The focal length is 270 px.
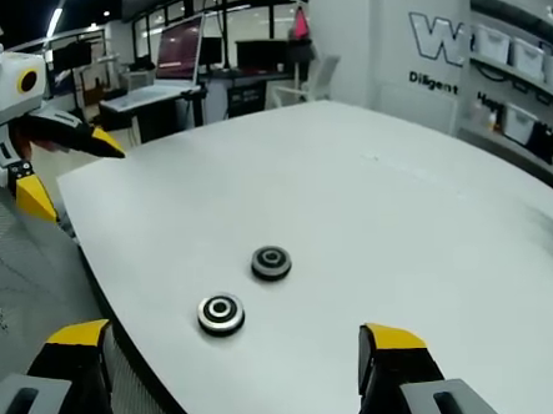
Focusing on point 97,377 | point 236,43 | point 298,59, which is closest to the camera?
point 97,377

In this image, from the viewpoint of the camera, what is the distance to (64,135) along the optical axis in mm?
205

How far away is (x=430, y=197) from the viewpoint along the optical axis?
1.492 feet

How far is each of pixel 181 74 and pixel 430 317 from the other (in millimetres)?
862

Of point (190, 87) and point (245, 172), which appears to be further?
point (190, 87)

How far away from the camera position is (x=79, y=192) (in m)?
0.396

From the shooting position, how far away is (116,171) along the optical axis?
47.1 centimetres

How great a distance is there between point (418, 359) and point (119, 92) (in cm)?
101.4

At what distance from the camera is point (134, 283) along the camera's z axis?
0.250m

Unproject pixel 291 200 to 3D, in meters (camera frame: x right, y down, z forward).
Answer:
(0.024, -0.011, 0.417)

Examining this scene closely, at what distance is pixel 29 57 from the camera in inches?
5.18

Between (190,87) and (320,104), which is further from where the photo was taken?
(320,104)

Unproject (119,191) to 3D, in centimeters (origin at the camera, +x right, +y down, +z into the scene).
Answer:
(-27.6, -2.6, 40.7)

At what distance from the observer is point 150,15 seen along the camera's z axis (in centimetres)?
351.9

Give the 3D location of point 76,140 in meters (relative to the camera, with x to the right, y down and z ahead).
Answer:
(-0.211, -0.071, 0.216)

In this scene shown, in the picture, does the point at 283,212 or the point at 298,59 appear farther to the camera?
the point at 298,59

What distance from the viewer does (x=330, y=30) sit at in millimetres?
1933

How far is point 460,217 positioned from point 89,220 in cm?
63.3

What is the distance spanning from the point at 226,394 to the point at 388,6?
2.691 meters

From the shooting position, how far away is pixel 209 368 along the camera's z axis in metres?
0.187

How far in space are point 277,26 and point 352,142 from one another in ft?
10.564

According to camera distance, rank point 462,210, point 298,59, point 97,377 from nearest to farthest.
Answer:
point 97,377, point 462,210, point 298,59

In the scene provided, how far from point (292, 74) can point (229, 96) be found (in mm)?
740
